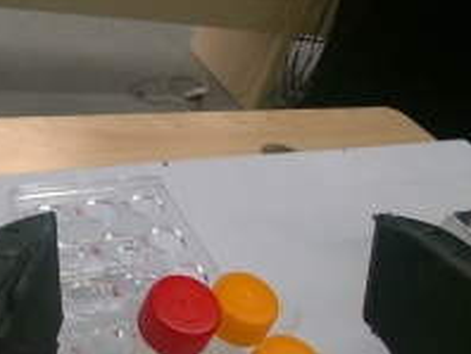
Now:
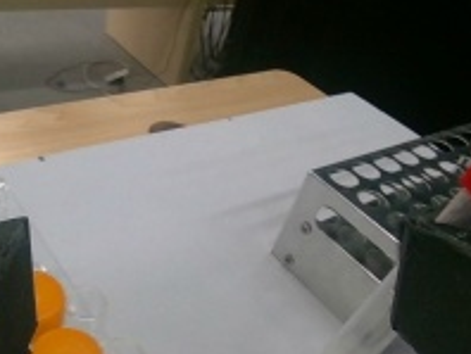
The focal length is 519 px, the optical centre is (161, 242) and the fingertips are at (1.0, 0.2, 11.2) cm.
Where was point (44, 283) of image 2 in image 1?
[253, 288]
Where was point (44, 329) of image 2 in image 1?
[259, 332]
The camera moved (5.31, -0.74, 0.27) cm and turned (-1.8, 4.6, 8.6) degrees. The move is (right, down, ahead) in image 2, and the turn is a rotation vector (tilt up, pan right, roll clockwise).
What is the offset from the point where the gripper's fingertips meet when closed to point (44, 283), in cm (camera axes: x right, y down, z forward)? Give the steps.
In image 1: (253, 288)
Lens distortion: small
Without the rotation = (253, 288) rotated by (1.8, -4.6, -8.6) degrees = (215, 260)
Disparity in x = 215 − 44 = 171 px
Pixels from centre = 215 − 161 = 54 px
Depth = (focal length × move right − pixels from centre × move ahead) ÷ disparity = (519 × 5.31 − 54 × 0.27) ÷ 171 = (2755.89 − 14.58) ÷ 171 = 2741.31 ÷ 171 = 16.0 cm
Right of the camera = (x − centre x) × depth ÷ focal length = (44 − 161) × 16.0 ÷ 519 = -3.6 cm
Down from the camera = (y − centre y) × depth ÷ focal length = (283 − 242) × 16.0 ÷ 519 = 1.3 cm
Offset = (right, down, depth) − fingertips = (-3.6, 1.3, 16.0) − (1.0, 0.2, 11.2) = (-4.6, 1.1, 4.8) cm
Between the fingers? no
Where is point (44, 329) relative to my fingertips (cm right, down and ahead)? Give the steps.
In image 1: (259, 332)
Lens distortion: small
Without the rotation = (259, 332) rotated by (1.8, -4.6, -8.6) degrees = (227, 302)
Disparity in x = 227 − 44 = 183 px
Pixels from centre = 227 − 161 = 66 px
Depth = (focal length × move right − pixels from centre × move ahead) ÷ disparity = (519 × 5.31 − 66 × 0.27) ÷ 183 = (2755.89 − 17.82) ÷ 183 = 2738.07 ÷ 183 = 15.0 cm
Right of the camera = (x − centre x) × depth ÷ focal length = (44 − 161) × 15.0 ÷ 519 = -3.4 cm
Down from the camera = (y − centre y) × depth ÷ focal length = (329 − 242) × 15.0 ÷ 519 = 2.5 cm
Offset = (right, down, depth) − fingertips = (-3.4, 2.5, 15.0) − (1.0, 0.2, 11.2) = (-4.4, 2.3, 3.8) cm
Between the fingers? no
